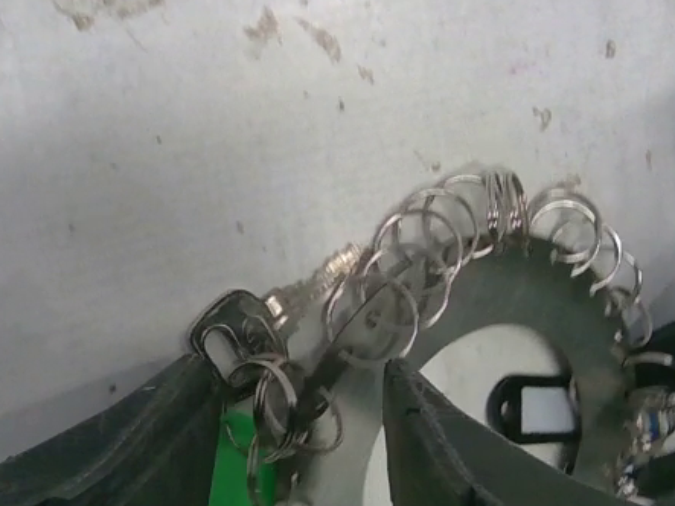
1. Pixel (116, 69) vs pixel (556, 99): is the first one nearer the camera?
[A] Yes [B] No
A
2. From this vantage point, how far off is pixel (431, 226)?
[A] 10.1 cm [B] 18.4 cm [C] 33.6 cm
B
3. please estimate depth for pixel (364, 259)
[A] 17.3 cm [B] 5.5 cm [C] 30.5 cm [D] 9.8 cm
A
